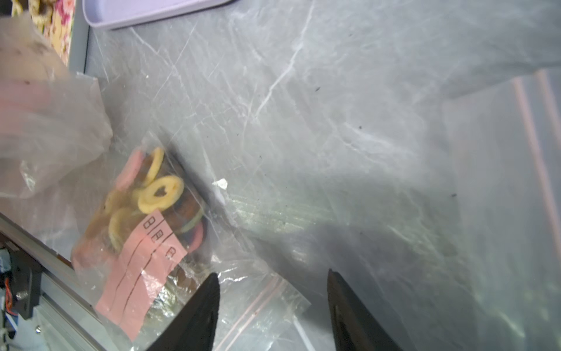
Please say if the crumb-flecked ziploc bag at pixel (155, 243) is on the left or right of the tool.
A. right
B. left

B

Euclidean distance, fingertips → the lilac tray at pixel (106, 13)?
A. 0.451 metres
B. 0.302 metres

B

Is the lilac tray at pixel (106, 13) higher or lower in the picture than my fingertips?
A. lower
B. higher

B

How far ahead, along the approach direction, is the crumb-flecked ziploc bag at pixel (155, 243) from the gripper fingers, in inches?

0.9 inches

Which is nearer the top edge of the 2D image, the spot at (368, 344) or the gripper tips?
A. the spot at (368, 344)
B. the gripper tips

B

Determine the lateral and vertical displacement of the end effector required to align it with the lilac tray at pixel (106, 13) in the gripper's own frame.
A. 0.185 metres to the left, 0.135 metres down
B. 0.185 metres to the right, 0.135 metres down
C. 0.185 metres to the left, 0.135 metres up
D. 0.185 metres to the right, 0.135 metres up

C

